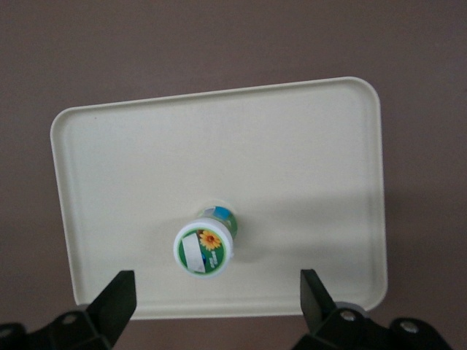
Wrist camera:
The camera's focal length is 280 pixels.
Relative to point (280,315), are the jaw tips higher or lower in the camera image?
Higher.
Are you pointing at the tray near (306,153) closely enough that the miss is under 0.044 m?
No.
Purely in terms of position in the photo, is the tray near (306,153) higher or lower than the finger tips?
Higher.
